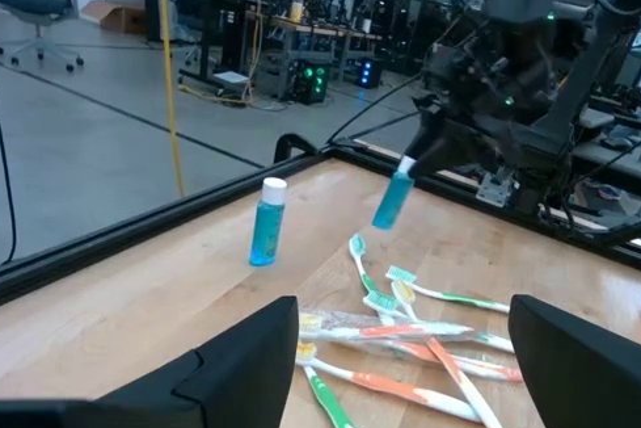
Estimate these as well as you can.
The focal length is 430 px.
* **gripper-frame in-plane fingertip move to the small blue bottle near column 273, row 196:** left: 10cm, then down: 5cm
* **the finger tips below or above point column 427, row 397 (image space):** above
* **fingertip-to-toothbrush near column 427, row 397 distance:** 25cm
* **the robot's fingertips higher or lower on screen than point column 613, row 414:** higher
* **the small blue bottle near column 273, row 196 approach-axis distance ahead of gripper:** 31cm
